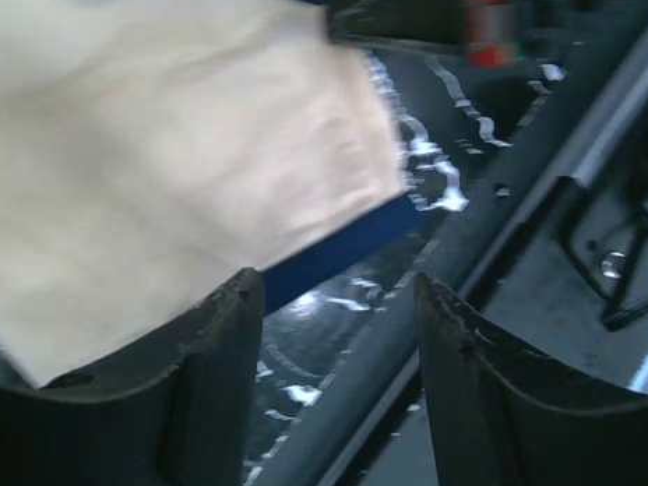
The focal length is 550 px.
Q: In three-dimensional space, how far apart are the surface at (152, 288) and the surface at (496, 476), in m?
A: I get 0.146 m.
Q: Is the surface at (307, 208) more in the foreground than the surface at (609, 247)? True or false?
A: True
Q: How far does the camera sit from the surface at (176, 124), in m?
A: 0.187 m, roughly.
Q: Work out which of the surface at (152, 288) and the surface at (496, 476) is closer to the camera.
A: That's the surface at (496, 476).
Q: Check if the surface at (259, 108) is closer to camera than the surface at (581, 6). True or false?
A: False
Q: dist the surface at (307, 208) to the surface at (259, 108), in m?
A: Just about 0.042 m.
